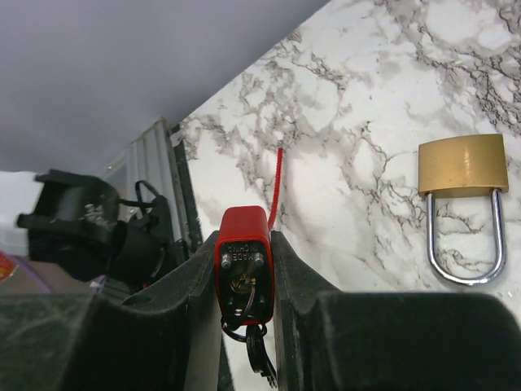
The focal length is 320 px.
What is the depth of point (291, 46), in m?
0.465
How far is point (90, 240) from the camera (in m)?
0.289
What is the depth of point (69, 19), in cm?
43.5
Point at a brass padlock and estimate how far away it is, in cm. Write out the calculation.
Position in the image: (466, 166)
Edges: (458, 136), (474, 285)
Size in pixels = sqrt((474 - 458)**2 + (285 - 136)**2) = 150 px
True size ~ 11.0 cm
Depth = focal length * true size / size in pixels = 320 * 11.0 / 150 = 23.5 cm
